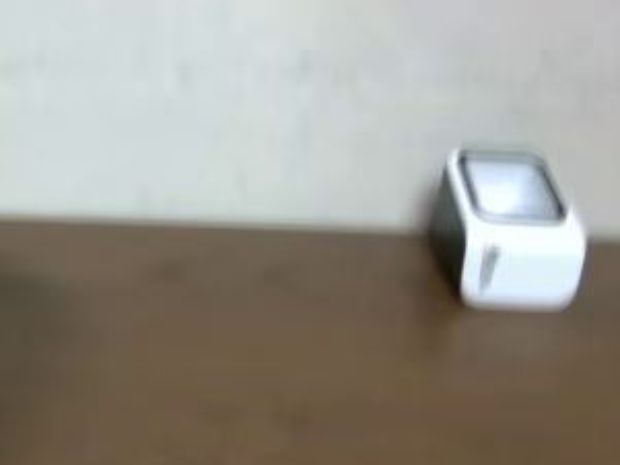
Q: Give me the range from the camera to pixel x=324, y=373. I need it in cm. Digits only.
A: 41.9
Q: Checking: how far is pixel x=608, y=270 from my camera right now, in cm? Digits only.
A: 60.3
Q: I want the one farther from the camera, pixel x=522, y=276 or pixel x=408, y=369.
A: pixel x=522, y=276
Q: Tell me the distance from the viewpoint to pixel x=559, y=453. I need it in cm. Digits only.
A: 37.9
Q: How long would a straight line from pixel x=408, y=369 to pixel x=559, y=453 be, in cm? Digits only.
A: 9.8
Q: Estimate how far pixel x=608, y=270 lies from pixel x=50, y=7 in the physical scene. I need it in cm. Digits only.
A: 50.6
